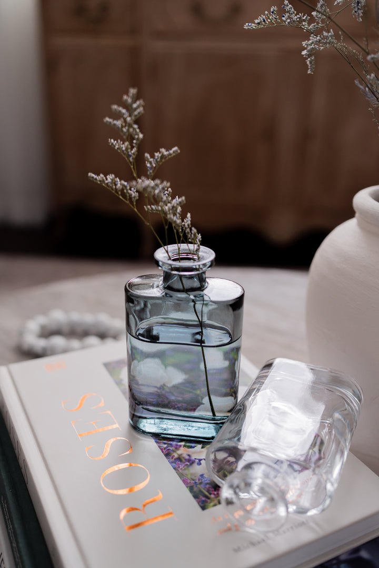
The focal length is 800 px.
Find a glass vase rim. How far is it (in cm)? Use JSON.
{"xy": [186, 260], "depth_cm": 48.8}
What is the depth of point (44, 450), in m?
0.517
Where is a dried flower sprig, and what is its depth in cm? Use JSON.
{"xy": [147, 183], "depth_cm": 44.1}
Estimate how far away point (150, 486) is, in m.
0.489
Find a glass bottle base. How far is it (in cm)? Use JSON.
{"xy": [175, 425], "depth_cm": 52.6}
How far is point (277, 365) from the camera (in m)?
0.538
